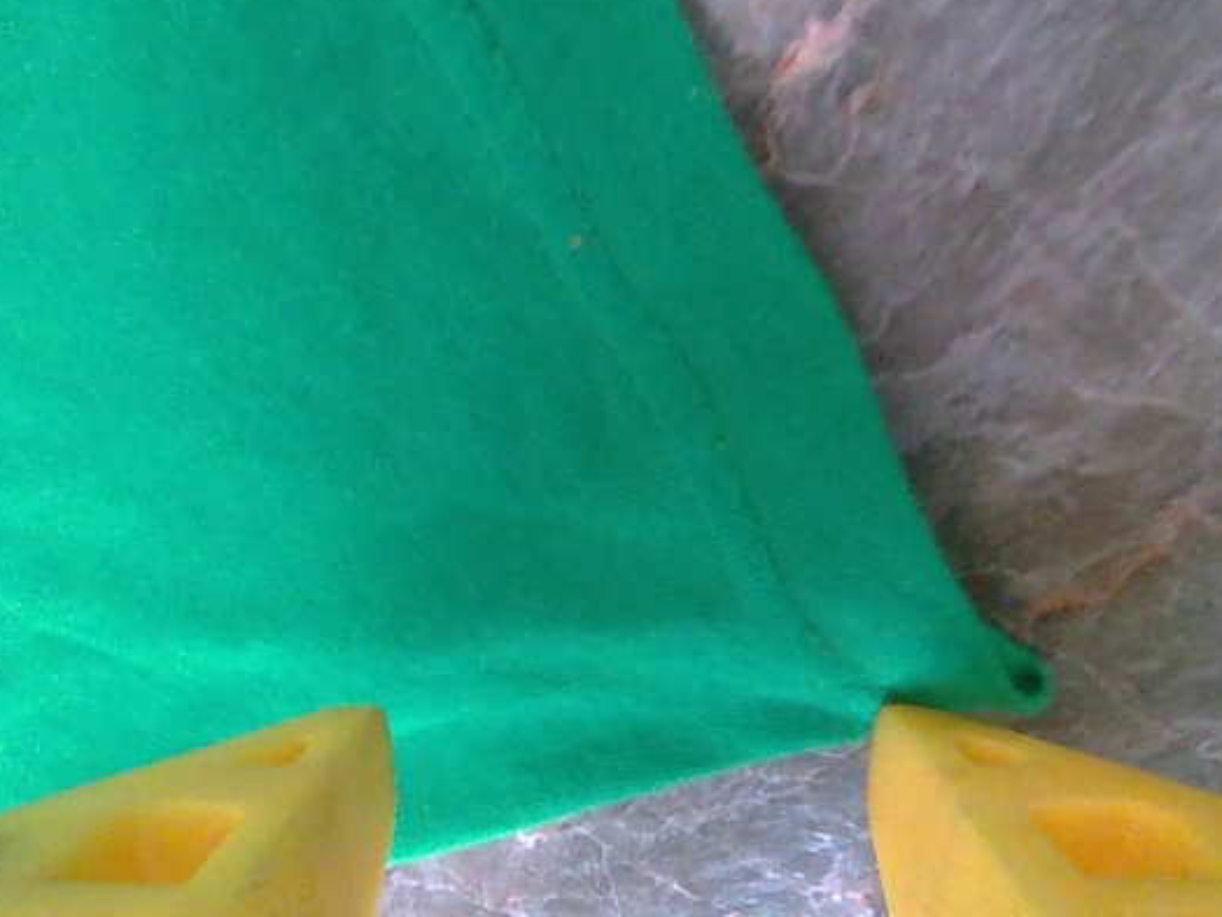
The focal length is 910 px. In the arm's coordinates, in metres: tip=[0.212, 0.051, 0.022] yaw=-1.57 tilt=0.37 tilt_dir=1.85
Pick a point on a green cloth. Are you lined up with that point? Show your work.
Green cloth: at (362, 337)
Where the gripper would land: (653, 698)
Gap right in the picture: about -0.029 m
Gap up in the picture: about 0.040 m
Picture right, in the arm's axes = (cos(yaw), sin(yaw)) = (cos(-1.57), sin(-1.57)) = (0.001, -1.000)
Picture up, in the arm's axes = (-sin(yaw), cos(yaw)) = (1.000, 0.001)
Move = gap right * picture right + gap up * picture up = -0.029 * (0.001, -1.000) + 0.040 * (1.000, 0.001) = (0.040, 0.029) m
Goal = tip + move = (0.212, 0.051) + (0.040, 0.029) = (0.252, 0.080) m
Distance to move = sqrt(0.040^2 + 0.029^2) = 0.049 m
Lined up (within 0.02 m)? 0.049 >= 0.02, so no
